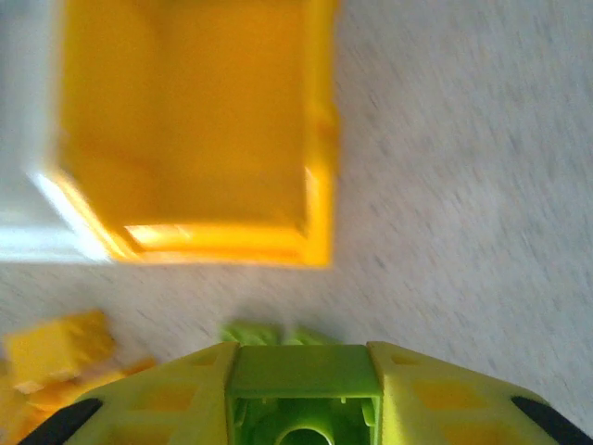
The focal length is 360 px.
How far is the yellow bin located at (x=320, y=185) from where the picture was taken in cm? 14.7 cm
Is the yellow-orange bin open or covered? The yellow-orange bin is open.
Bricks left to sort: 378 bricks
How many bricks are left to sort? 378 bricks
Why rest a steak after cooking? Resting helps the meat keep its juices when it is cut.
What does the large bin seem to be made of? It seems to be made of plastic.
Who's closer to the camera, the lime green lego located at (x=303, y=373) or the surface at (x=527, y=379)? the lime green lego located at (x=303, y=373)
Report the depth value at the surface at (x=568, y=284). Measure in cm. 19.9 cm
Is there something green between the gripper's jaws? Yes, there is a green piece between the jaws.
